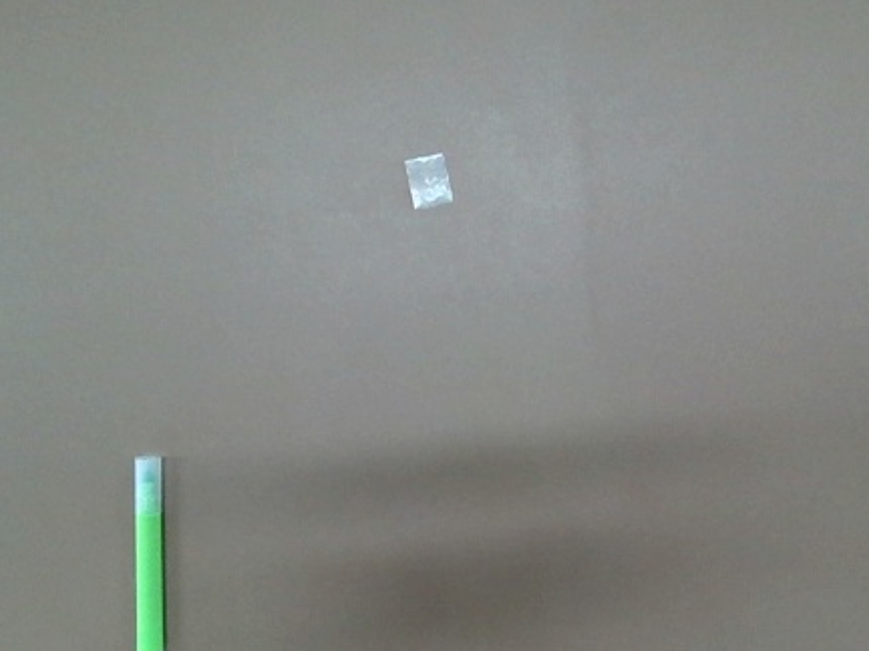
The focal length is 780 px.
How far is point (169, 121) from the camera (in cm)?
45.7
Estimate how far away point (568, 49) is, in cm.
45.7
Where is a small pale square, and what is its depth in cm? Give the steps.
Pixel: (429, 181)
Edge pixels: (423, 155), (434, 208)
Span in the image = sqrt((434 - 423)**2 + (208 - 155)**2) = 54 px
Actual span ~ 3.2 cm
Depth = focal length * actual span / span in the image = 780 * 3.2 / 54 = 46.2 cm
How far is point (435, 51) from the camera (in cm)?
45.5
